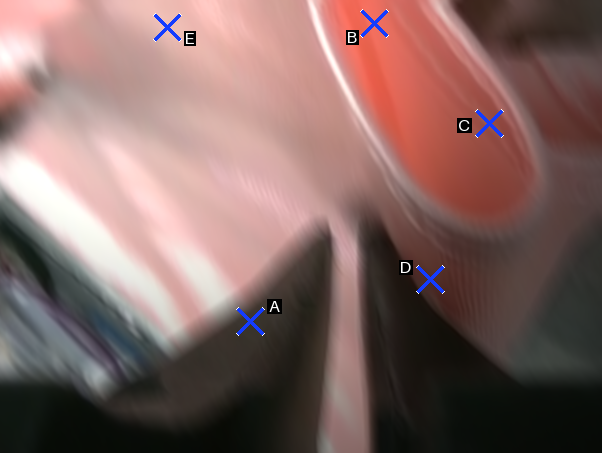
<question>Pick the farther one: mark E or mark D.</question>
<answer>Mark E.</answer>
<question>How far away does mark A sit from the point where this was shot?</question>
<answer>Around 100 mm.</answer>
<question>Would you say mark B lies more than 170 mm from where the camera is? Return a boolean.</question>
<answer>False</answer>
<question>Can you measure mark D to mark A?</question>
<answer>Around 34 mm.</answer>
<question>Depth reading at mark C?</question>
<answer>Around 95 mm.</answer>
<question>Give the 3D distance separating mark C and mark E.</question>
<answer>Around 81 mm.</answer>
